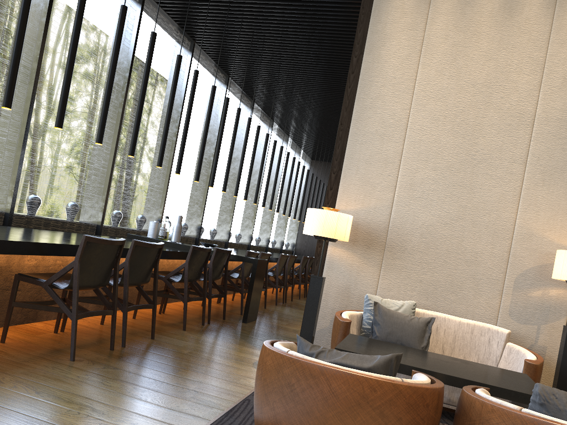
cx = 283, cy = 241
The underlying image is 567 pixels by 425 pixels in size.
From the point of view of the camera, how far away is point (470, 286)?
3926 millimetres

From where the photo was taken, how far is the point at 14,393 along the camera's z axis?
251 centimetres

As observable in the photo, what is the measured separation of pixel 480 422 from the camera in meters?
1.80

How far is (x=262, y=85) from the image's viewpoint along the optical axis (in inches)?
375

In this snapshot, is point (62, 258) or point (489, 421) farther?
point (62, 258)

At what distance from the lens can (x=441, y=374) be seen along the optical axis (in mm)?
2420

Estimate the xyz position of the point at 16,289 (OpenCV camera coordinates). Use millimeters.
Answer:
(-1795, 321, 3300)

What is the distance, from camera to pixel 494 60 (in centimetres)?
397

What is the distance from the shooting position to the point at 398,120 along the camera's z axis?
414 cm

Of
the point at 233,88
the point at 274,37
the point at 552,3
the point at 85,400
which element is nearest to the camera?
the point at 85,400

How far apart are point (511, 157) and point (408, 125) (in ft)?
2.78

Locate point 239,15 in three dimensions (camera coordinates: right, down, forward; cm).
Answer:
(-60, -308, 666)

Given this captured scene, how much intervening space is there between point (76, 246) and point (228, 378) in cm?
157

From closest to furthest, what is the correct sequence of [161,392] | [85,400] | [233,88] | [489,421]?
[489,421] < [85,400] < [161,392] < [233,88]

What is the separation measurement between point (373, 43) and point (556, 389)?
133 inches

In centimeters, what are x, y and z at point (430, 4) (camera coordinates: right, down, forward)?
(124, -200, 413)

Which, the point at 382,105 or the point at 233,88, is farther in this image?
the point at 233,88

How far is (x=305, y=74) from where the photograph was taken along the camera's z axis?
336 inches

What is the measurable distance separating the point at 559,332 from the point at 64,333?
381 centimetres

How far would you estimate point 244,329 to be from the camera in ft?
17.5

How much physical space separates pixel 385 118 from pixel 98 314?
277 cm

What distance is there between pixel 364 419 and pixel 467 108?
3082mm
